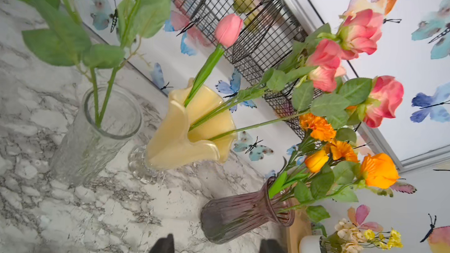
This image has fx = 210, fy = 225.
Teleop here, how wide is the pink bud at (226, 33) so I can set the jaws? I need it in centimeters. A rough figure will do. Answer: About 3 cm
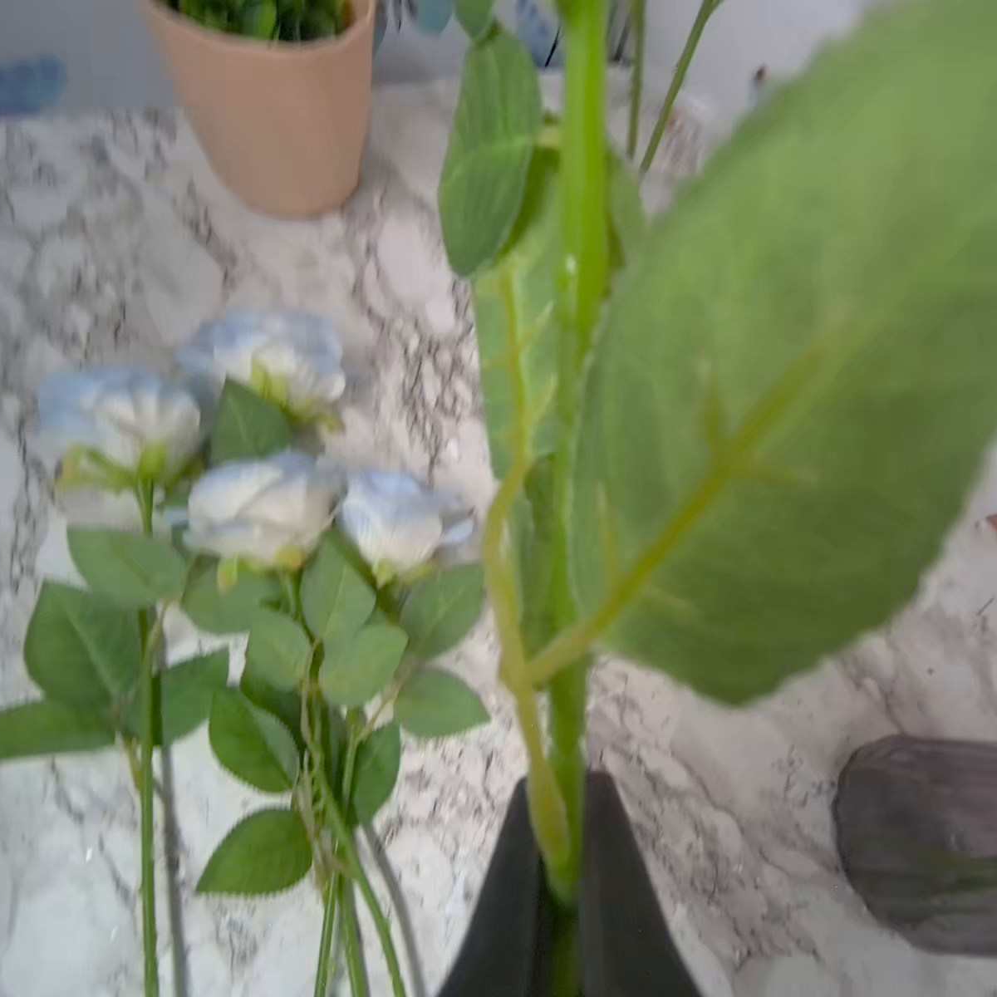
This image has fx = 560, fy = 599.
Teleop here, how wide is the pale blue-white bloom at (404, 521) so I can set the jaws? I need it in centimeters. A rough figure will do. Answer: About 5 cm
